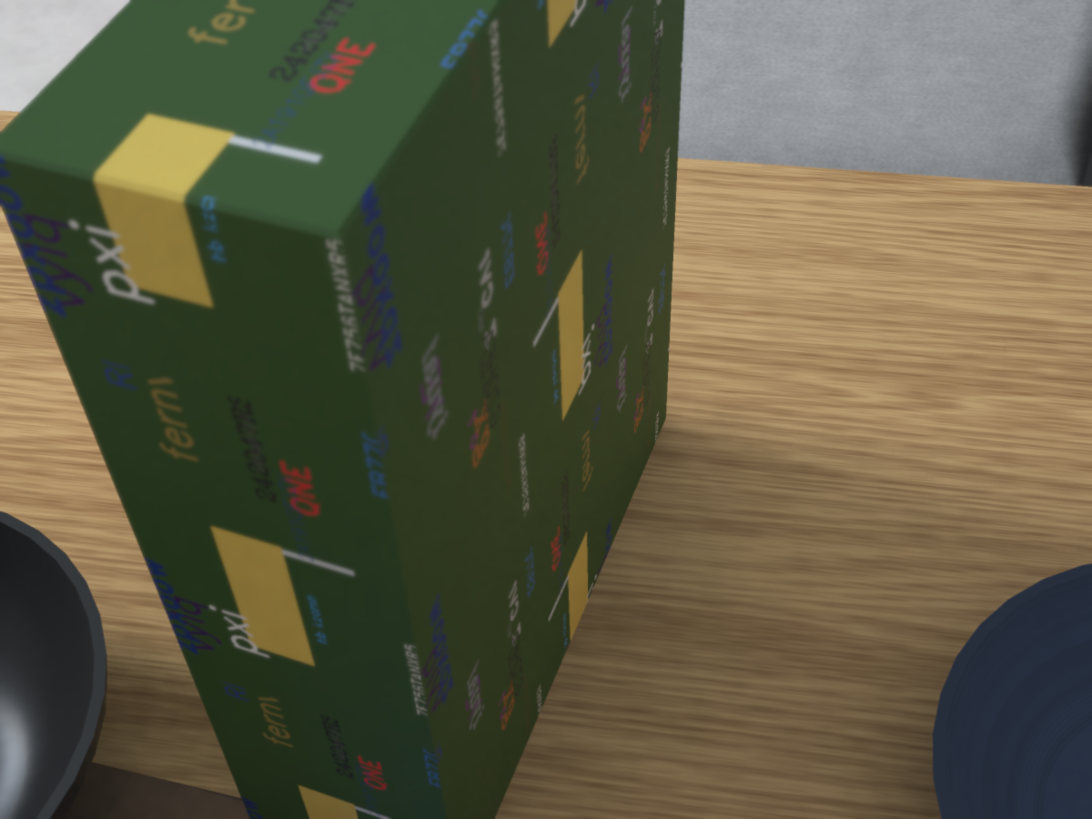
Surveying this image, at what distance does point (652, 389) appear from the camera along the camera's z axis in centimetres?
43.4

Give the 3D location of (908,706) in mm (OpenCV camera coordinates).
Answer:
(99, 81, 397)

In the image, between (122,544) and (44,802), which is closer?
(44,802)

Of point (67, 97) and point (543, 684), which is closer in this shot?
point (67, 97)

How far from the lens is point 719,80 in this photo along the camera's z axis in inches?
68.13

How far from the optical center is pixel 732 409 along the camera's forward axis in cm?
47.0

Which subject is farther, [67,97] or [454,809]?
[454,809]

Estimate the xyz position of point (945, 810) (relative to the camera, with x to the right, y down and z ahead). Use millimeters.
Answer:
(95, 95, 345)

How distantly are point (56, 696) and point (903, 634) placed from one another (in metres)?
0.23

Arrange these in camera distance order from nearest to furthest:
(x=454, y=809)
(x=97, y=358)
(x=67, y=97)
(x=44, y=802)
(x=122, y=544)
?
1. (x=67, y=97)
2. (x=97, y=358)
3. (x=454, y=809)
4. (x=44, y=802)
5. (x=122, y=544)

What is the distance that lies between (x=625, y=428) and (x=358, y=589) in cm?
15.6

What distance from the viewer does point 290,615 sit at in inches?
11.28

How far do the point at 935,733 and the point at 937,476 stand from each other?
11.1cm

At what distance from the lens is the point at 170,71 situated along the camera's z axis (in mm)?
226

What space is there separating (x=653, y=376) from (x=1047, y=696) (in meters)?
0.14

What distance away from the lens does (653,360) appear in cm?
42.5

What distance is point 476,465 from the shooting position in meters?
0.28

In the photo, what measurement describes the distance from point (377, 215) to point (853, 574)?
0.841 ft

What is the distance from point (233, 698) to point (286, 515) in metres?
0.08

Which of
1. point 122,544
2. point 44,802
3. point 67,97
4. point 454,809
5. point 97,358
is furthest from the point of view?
point 122,544

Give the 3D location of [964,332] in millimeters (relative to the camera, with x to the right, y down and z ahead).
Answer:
(141, -26, 490)

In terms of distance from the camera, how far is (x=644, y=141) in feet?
1.15

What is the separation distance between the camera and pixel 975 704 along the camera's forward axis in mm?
373
